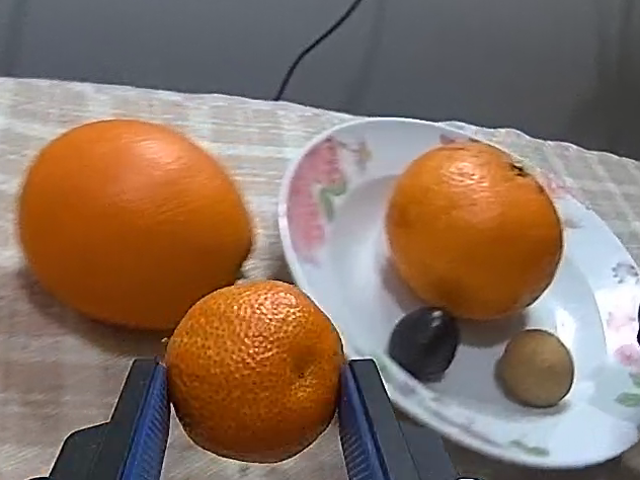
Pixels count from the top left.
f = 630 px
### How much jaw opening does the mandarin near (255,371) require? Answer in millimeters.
35 mm

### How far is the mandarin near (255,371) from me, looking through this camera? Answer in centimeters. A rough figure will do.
11 cm

